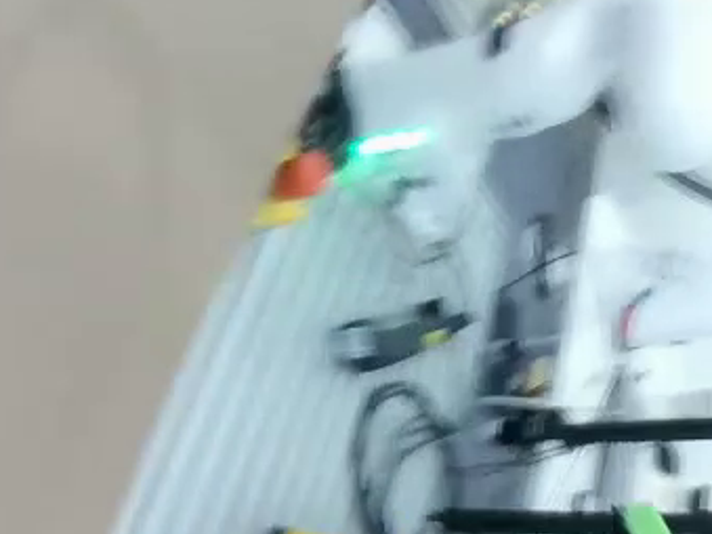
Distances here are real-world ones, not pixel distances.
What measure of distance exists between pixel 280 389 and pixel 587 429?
0.44 metres

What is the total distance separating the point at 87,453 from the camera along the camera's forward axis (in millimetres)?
390

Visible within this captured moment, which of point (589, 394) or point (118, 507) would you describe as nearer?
point (118, 507)

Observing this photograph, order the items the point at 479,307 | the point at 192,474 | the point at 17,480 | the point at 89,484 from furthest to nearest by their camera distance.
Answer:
the point at 479,307, the point at 192,474, the point at 89,484, the point at 17,480

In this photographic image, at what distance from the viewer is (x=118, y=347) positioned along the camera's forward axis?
1.375 feet

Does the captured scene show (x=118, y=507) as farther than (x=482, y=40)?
No

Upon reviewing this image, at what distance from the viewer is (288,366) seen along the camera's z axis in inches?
28.13

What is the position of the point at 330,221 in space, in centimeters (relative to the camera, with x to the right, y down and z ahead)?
(-2.6, -4.7, 78.9)

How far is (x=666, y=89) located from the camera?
1.997 ft

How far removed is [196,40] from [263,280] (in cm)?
26.6

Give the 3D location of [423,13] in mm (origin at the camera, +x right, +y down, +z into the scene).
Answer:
(251, -968, 2801)

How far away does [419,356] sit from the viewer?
89.0cm

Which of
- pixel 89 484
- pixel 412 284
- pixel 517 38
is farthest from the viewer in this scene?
pixel 412 284

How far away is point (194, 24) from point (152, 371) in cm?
23.2

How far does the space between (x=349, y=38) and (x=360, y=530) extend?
52.7 centimetres

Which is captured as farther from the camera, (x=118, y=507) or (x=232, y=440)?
(x=232, y=440)

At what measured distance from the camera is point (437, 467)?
89.1cm

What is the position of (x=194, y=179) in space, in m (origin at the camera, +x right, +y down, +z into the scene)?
(-0.103, -0.056, 0.480)

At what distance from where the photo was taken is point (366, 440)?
0.79 metres

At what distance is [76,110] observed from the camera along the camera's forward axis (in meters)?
0.41

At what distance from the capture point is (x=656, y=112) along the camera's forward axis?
0.62m

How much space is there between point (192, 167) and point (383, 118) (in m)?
0.35

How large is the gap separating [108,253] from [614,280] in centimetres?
93.1
